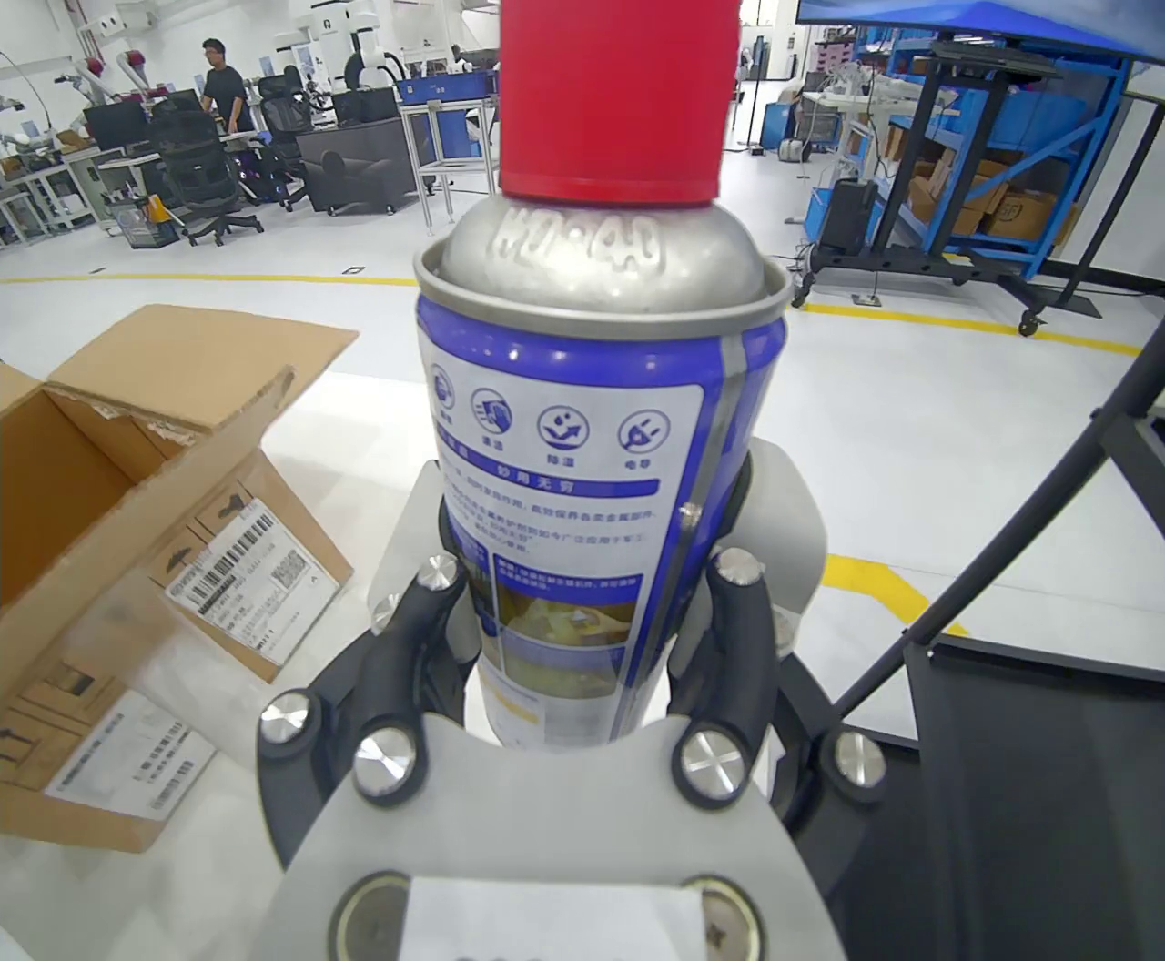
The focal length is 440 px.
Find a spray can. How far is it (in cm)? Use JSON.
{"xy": [601, 321], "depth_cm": 5.4}
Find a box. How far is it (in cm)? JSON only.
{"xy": [95, 459], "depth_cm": 38.8}
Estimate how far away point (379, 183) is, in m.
3.52
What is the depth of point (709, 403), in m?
0.06
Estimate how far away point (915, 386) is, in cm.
144.6
